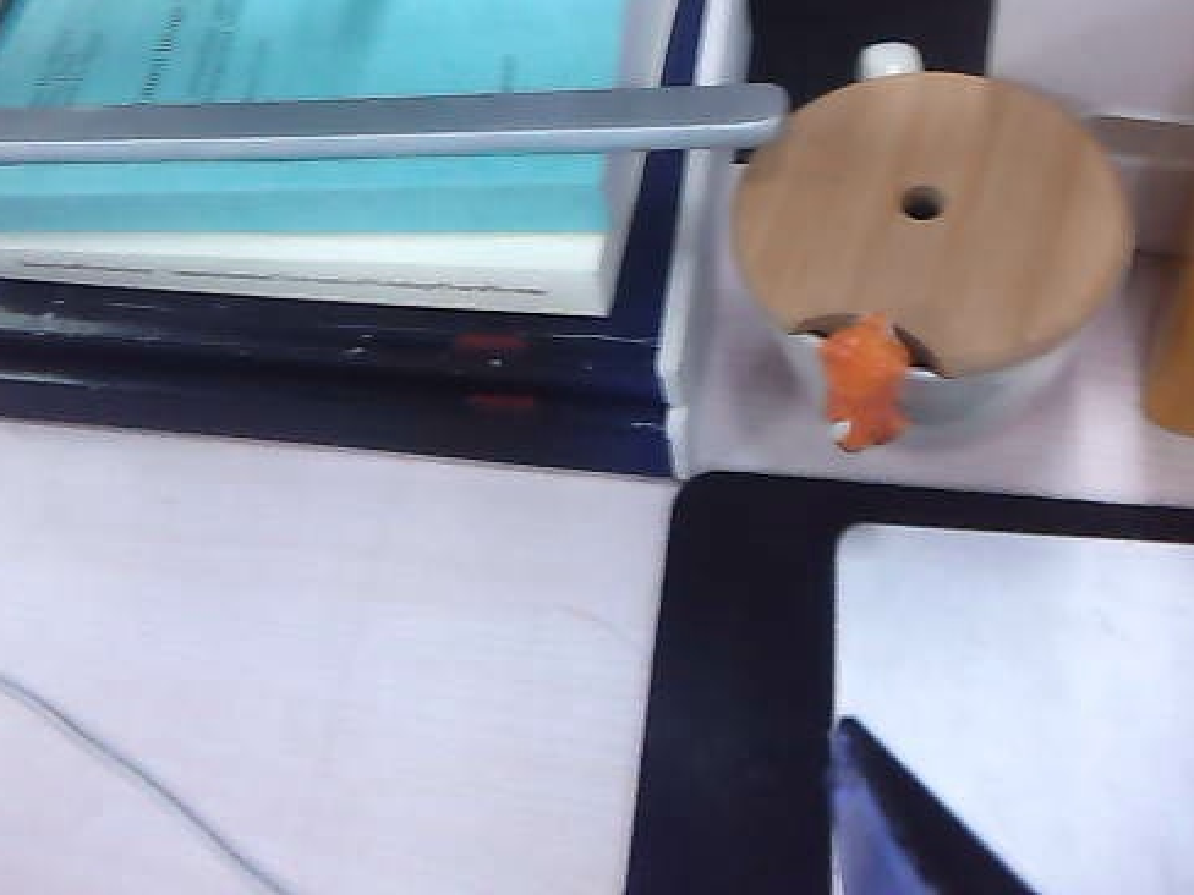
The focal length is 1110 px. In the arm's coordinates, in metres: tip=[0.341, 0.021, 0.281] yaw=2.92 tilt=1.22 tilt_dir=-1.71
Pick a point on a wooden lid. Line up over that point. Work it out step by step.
Wooden lid: pixel (928, 223)
Where the gripper would land: below the picture
Error right in the picture ≈ 0.087 m
Error up in the picture ≈ 0.178 m
Picture right, in the arm's axes = (cos(yaw), sin(yaw)) = (cos(2.92), sin(2.92)) = (-0.976, 0.220)
Picture up, in the arm's axes = (-sin(yaw), cos(yaw)) = (-0.220, -0.976)
Move = error right × picture right + error up × picture up = 0.087 × (-0.976, 0.220) + 0.178 × (-0.220, -0.976) = (-0.124, -0.155) m
Goal = tip + move = (0.341, 0.021) + (-0.124, -0.155) = (0.217, -0.134) m
Distance to move = √((-0.124)² + (-0.155)²) = 0.198 m
Lined up to begin with (within 0.02 m)? 0.198 ≥ 0.02, so no
